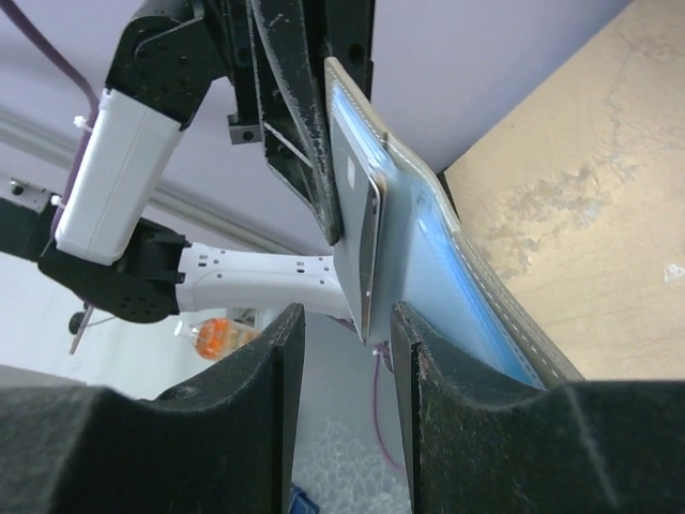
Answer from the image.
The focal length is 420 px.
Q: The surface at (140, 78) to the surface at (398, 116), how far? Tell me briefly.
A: 0.454 m or so.
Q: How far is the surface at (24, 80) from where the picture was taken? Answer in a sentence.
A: I'd say 0.571 m.
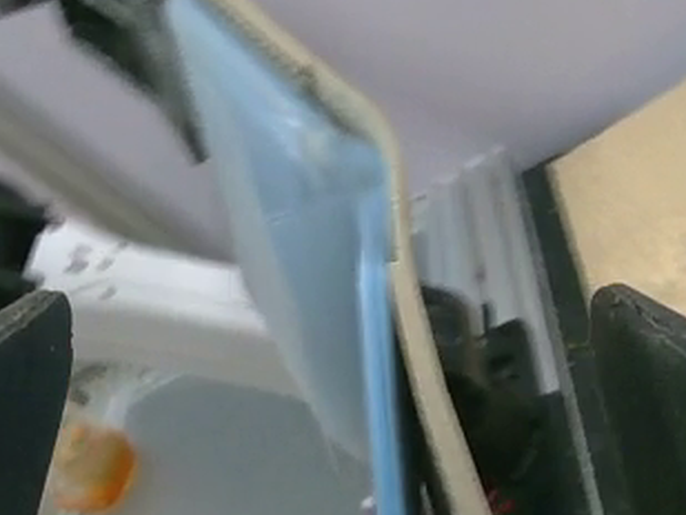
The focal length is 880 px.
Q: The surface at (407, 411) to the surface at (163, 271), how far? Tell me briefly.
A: 0.359 m or so.
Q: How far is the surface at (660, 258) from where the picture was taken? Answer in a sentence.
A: I'd say 0.596 m.
